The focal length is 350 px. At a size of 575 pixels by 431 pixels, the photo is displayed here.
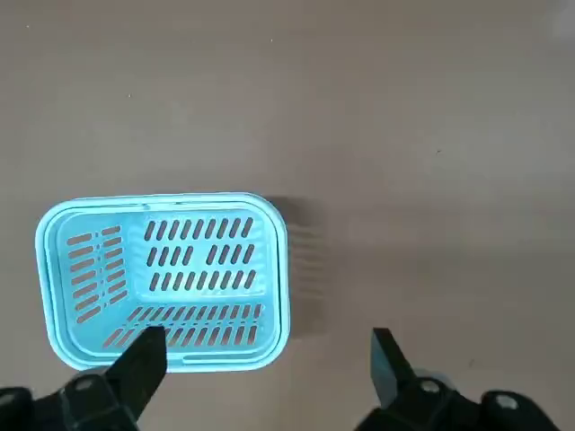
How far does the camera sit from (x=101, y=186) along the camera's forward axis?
0.613 meters

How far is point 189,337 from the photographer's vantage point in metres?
0.517

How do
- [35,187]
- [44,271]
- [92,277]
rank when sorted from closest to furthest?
[44,271] < [92,277] < [35,187]

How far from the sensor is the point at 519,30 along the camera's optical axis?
564mm

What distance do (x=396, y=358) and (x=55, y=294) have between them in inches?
19.22

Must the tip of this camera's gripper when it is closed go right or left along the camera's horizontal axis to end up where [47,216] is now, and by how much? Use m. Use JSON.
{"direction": "left", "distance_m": 0.299}

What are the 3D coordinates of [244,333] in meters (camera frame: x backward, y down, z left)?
(-0.517, 0.168, 0.066)

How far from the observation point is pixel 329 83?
582 millimetres

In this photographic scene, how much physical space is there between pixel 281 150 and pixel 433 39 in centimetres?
30.8

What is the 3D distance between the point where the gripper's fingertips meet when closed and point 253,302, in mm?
474

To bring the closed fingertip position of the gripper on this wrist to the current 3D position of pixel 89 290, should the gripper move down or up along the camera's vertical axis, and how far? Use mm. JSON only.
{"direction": "down", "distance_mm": 55}

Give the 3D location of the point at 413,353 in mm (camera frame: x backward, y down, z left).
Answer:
(-641, 246, -231)

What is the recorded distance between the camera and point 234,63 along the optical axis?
58.1 centimetres

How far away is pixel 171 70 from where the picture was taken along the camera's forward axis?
0.585m

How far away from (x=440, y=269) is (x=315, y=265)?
223 mm

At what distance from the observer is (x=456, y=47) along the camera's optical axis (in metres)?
0.570

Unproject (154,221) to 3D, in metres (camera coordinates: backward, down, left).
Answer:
(-0.615, 0.001, 0.237)

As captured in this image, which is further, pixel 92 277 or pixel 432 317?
pixel 432 317

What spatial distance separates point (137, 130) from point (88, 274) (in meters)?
0.253

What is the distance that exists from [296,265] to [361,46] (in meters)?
0.387

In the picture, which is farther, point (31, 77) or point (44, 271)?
point (31, 77)

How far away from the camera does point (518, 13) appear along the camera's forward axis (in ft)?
1.839

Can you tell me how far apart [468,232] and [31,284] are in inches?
31.39

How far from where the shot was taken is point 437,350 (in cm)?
64.0

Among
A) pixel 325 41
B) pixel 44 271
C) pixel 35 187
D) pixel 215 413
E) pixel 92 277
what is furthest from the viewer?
pixel 215 413

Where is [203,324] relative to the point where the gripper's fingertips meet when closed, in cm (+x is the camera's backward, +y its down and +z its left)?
(-39.3, 11.4, 12.7)

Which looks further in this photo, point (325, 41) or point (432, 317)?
point (432, 317)
